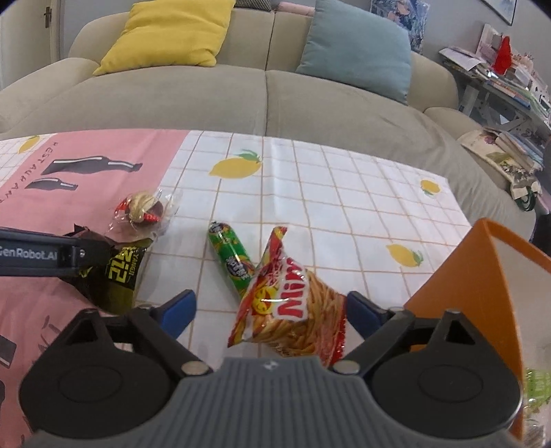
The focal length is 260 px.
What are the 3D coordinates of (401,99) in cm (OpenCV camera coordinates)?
(49.8, -51.3, 80.5)

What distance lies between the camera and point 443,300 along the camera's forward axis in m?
0.15

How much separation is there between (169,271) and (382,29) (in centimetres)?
112.2

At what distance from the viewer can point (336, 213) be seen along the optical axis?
29.0 centimetres

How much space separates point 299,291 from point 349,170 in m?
0.28

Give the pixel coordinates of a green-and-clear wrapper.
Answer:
(537, 386)

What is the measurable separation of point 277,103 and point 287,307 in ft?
1.75

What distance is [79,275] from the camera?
15.9 centimetres

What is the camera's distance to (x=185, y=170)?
0.30 m

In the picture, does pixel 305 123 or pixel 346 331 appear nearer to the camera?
pixel 346 331

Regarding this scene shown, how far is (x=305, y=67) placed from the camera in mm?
805

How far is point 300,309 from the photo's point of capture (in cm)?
13.8

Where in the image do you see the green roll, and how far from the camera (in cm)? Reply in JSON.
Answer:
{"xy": [231, 258], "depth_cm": 19.8}

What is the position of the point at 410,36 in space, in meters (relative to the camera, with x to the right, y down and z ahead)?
(0.667, -0.950, 0.832)

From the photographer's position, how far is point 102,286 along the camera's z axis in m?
0.16

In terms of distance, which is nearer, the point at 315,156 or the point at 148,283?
the point at 148,283

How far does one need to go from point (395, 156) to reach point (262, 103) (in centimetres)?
31.5

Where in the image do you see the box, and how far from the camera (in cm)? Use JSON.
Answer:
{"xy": [475, 293], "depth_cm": 11.5}

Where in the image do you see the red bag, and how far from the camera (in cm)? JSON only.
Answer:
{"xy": [293, 314], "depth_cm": 13.6}

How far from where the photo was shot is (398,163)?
0.43 m

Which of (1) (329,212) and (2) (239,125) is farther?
(2) (239,125)
